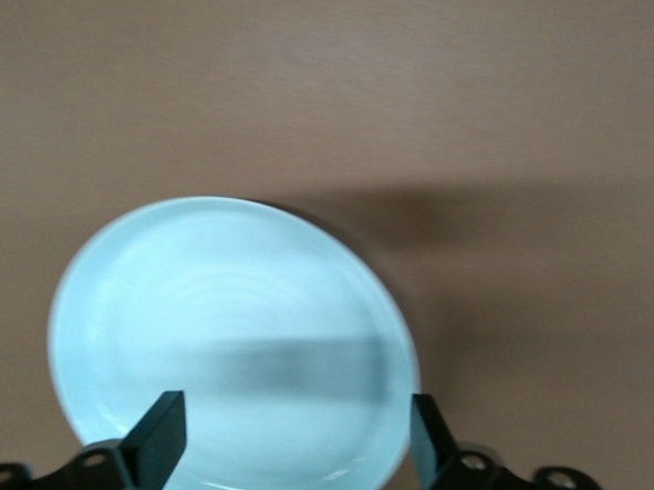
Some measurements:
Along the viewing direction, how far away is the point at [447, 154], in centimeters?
The point at [447, 154] sits about 19 centimeters away.
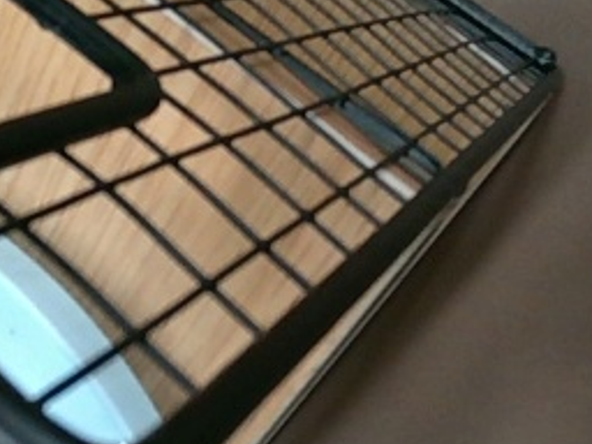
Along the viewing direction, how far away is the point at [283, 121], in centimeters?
The point at [283, 121] sits about 12 centimeters away.
